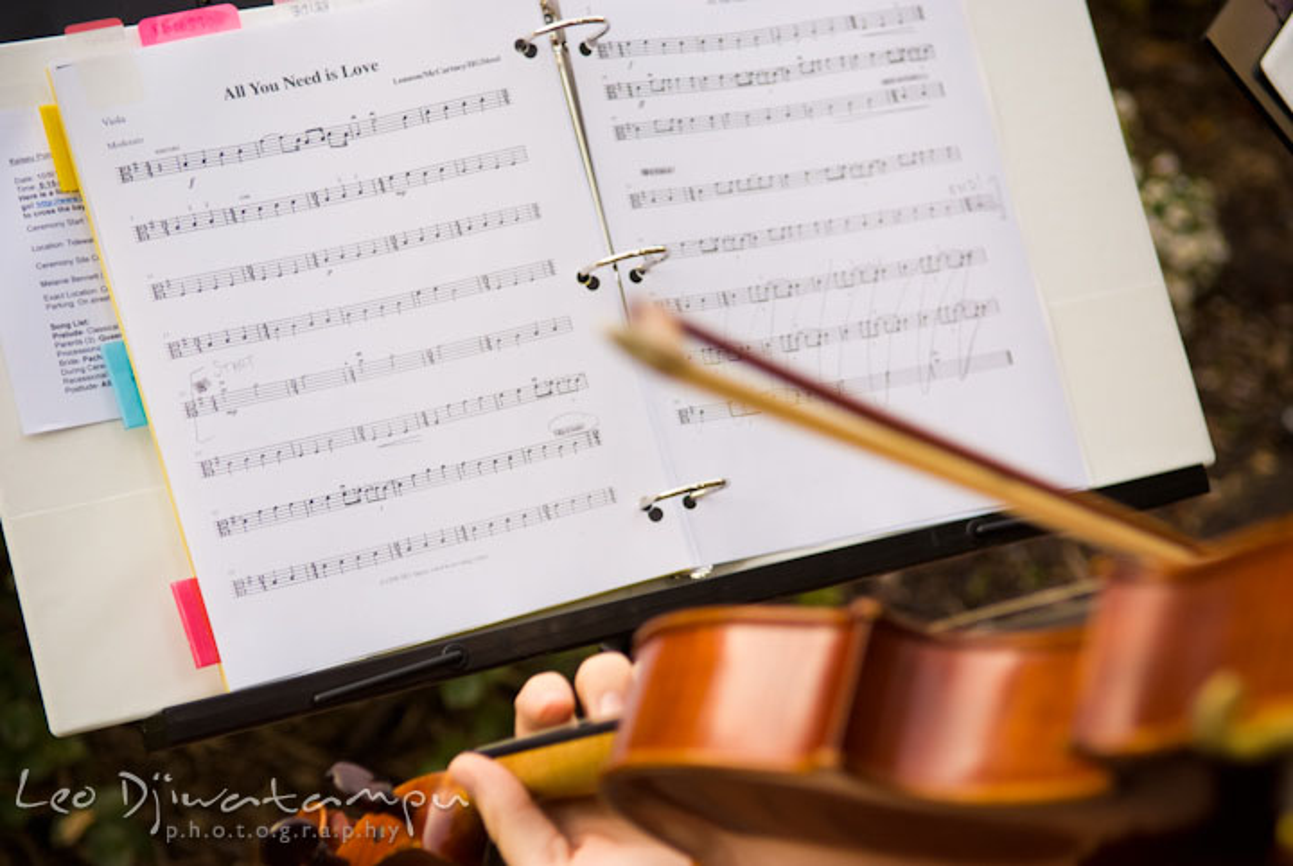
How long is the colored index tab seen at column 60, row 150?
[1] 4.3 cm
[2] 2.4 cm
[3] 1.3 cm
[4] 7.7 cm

[1] 4.3 cm

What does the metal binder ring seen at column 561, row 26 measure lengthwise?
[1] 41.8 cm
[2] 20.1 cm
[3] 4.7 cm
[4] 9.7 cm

[3] 4.7 cm

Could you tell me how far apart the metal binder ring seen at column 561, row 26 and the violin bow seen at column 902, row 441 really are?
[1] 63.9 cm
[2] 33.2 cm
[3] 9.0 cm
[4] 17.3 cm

[2] 33.2 cm

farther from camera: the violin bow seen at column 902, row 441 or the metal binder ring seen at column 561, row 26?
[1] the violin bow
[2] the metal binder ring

[2] the metal binder ring

